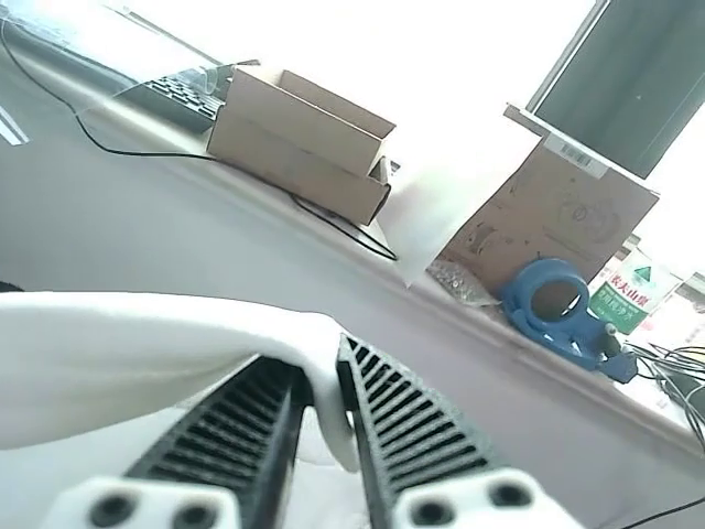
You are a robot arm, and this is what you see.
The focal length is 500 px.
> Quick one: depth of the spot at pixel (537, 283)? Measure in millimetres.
533 millimetres from the camera.
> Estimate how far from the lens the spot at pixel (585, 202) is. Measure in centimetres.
I'd say 51.8 centimetres.
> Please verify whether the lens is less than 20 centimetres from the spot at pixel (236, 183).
no
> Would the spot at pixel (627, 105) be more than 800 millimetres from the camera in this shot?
no
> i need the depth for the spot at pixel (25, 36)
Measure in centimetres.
Somewhere near 45.5 centimetres.
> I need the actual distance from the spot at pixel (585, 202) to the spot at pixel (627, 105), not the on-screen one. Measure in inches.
Estimated: 6.6 inches.
